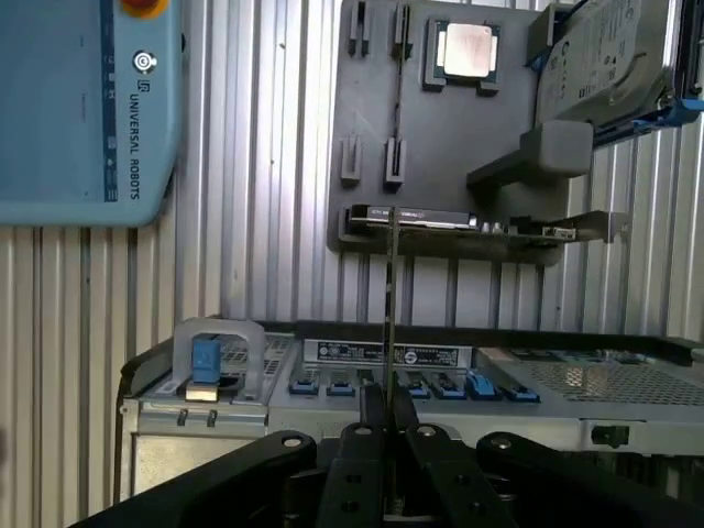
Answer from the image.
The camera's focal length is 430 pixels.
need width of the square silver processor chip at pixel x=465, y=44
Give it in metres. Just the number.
0.048
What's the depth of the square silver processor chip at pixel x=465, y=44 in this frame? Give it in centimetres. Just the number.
35.0
